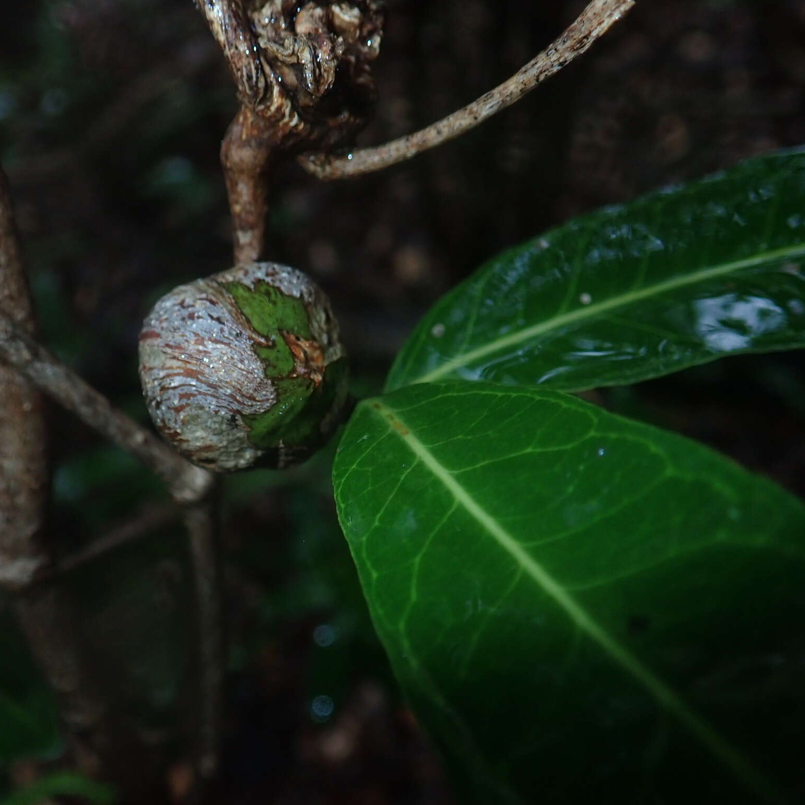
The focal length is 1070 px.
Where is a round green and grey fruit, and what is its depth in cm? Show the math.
Pixel: (243, 368)
Edge pixels: (144, 394), (339, 343)
Size in pixels = sqrt((339 - 144)^2 + (394 - 343)^2) = 202 px
Actual size ≈ 2.2 cm
Depth = focal length * actual size / size in pixels = 1070 * 2.2 / 202 = 11.7 cm
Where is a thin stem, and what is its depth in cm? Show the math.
Pixel: (206, 630)
Edge pixels: (204, 501), (211, 776)
Size in pixels = sqrt((211 - 204)^2 + (776 - 501)^2) = 275 px
Actual size ≈ 4.2 cm
Depth = focal length * actual size / size in pixels = 1070 * 4.2 / 275 = 16.3 cm
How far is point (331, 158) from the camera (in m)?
0.12
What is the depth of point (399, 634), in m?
0.10
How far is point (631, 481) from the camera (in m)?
0.10
